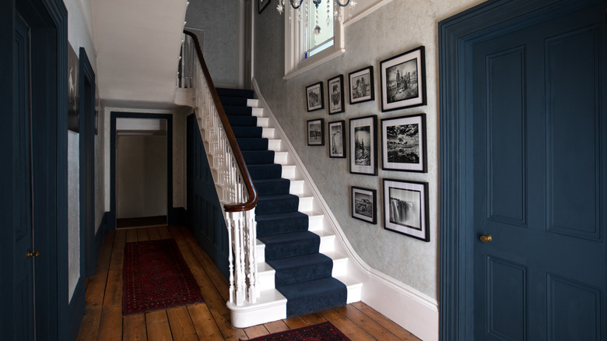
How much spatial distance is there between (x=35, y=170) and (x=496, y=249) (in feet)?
9.63

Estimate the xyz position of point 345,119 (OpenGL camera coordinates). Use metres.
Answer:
(0.45, 0.55, -4.03)

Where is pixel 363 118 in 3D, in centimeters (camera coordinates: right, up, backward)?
(58, 50, -366)

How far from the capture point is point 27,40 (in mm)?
2195

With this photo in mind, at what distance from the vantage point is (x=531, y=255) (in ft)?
7.59

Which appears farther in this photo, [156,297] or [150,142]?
[150,142]

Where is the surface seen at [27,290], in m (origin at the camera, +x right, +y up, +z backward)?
(-1.53, -0.67, -2.09)

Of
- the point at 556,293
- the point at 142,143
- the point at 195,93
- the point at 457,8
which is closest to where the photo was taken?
the point at 556,293

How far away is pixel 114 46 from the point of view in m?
4.33

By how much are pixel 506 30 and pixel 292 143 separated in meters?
3.31

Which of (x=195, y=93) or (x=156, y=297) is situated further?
(x=195, y=93)

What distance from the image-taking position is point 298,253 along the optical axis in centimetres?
409

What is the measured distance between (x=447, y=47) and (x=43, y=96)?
2668mm

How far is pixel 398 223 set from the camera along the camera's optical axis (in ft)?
10.7

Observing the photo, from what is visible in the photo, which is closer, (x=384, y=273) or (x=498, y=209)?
(x=498, y=209)

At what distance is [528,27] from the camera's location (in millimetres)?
2311

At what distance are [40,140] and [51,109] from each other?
0.20 metres

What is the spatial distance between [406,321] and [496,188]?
1.38 meters

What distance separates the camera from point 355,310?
11.7 ft

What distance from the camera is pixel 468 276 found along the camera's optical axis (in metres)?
2.69

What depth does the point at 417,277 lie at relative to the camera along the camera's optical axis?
308 centimetres

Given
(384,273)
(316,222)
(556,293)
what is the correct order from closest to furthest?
(556,293)
(384,273)
(316,222)

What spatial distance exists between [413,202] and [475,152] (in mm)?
645
